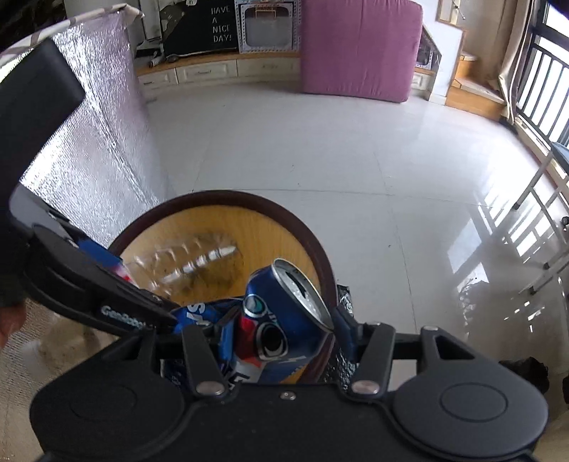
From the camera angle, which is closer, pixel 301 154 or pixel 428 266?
pixel 428 266

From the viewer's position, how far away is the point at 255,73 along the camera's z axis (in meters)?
1.623

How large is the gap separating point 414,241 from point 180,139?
1.231m

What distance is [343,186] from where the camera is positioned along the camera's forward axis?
1.036 m

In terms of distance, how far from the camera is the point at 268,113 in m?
1.380

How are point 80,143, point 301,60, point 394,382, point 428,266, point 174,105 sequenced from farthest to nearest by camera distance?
1. point 174,105
2. point 301,60
3. point 428,266
4. point 394,382
5. point 80,143

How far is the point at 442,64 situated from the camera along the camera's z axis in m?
1.373

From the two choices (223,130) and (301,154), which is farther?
(223,130)

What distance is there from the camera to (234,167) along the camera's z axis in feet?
3.606

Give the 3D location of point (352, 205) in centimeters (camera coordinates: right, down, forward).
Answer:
(23.3, -15.4, 97.6)

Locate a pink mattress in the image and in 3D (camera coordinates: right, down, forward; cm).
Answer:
[359, 50], at (42.0, -119.5, 124.6)

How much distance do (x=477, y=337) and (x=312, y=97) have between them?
1589mm

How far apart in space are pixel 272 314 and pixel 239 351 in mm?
22

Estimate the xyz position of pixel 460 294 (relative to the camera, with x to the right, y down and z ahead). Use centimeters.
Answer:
(58.1, 16.3, 76.2)

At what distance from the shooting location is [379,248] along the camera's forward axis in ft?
2.845

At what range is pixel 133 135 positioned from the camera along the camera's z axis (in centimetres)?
37.5

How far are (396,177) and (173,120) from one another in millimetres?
1317

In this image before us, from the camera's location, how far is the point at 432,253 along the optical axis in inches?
33.73

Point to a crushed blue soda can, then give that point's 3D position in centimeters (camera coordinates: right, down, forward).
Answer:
(281, 320), at (-0.4, 3.1, 10.9)

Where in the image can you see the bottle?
(189, 259)
